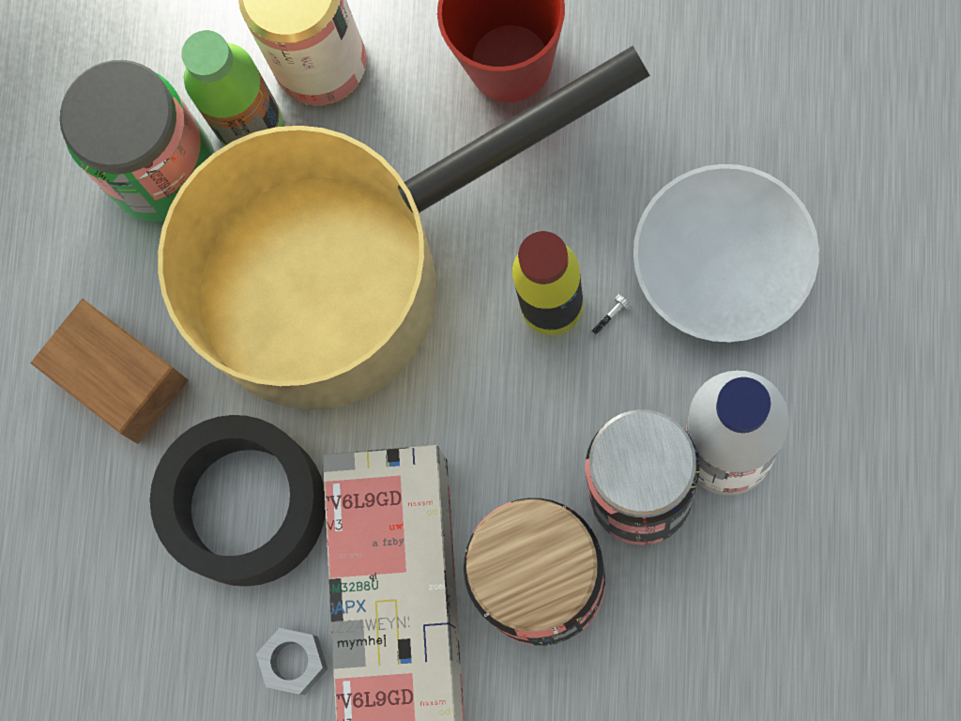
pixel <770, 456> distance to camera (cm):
104
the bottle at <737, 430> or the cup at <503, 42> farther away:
cup
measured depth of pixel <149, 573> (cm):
117
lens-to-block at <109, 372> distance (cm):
116
